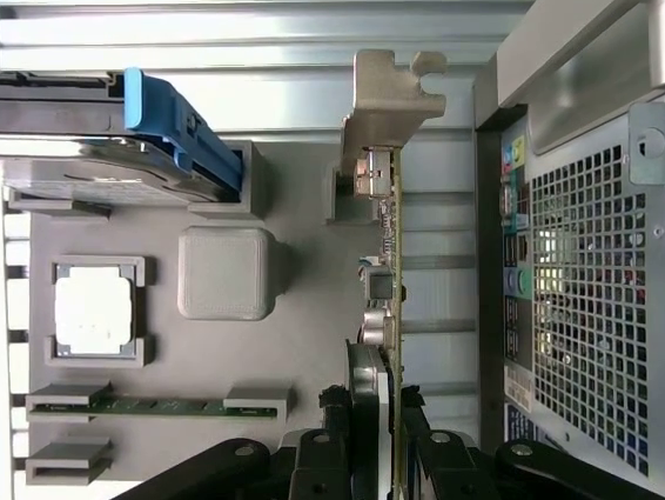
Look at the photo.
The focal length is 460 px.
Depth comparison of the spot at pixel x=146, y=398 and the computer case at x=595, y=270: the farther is the spot at pixel x=146, y=398.
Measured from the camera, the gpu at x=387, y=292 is 15.2 cm away.
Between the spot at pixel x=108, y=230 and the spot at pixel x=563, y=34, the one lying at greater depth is the spot at pixel x=108, y=230.
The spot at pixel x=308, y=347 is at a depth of 28.2 cm.
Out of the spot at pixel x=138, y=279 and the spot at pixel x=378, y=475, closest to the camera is the spot at pixel x=378, y=475.
